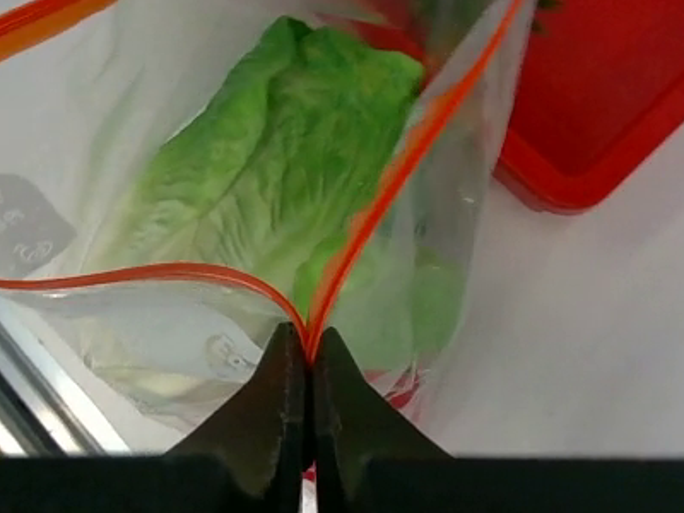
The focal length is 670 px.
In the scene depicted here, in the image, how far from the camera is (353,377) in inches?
4.37

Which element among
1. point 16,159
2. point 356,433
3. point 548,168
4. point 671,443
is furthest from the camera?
point 16,159

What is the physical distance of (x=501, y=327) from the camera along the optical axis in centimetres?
34.9

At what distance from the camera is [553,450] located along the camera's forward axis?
1.098 ft

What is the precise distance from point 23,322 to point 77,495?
382 mm

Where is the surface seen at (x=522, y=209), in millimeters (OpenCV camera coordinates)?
(96, -25, 360)

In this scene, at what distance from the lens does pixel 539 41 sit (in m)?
0.375

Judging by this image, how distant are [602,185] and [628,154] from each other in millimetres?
17

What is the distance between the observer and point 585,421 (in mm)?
336

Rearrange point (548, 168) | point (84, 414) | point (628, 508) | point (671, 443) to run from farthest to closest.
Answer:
1. point (84, 414)
2. point (671, 443)
3. point (548, 168)
4. point (628, 508)

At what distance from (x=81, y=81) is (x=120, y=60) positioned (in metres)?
0.028

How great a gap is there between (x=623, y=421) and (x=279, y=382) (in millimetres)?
279

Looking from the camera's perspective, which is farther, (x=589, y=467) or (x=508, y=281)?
(x=508, y=281)

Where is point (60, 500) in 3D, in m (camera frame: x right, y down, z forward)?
(-0.014, 0.012, 0.033)

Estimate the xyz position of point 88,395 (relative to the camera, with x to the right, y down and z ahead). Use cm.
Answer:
(-13.9, 7.6, 36.1)

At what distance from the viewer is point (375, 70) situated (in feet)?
0.872

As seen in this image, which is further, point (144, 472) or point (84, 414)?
point (84, 414)

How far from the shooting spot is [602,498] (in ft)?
0.110

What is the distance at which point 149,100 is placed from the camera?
1.255ft

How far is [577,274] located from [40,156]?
1.027 feet

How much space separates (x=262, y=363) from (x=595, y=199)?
0.677ft

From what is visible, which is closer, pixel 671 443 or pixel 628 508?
pixel 628 508

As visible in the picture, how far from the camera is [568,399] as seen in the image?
13.34 inches
